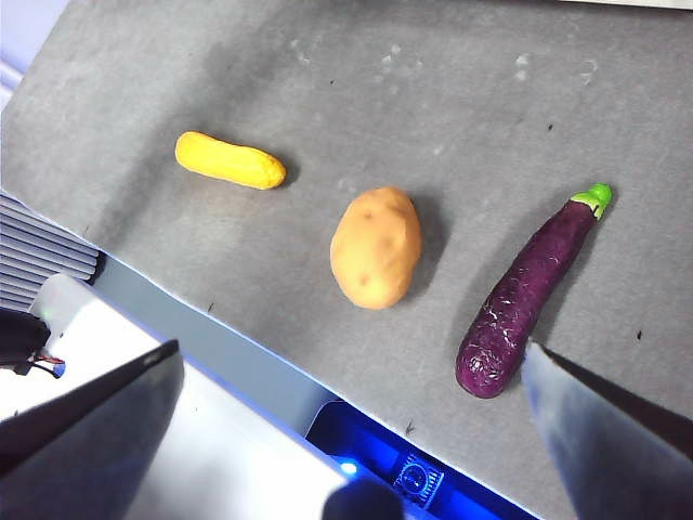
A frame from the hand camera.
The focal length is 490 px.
I need the width of the potato located at (376, 241). In cm, please. Digits only.
6.3
What's the depth of the purple eggplant located at (492, 349) in this frame (cm)? Digits only.
30.8
Work out how far the potato located at (376, 241) is from the camera's viewpoint. In cm, please. Digits only.
34.3
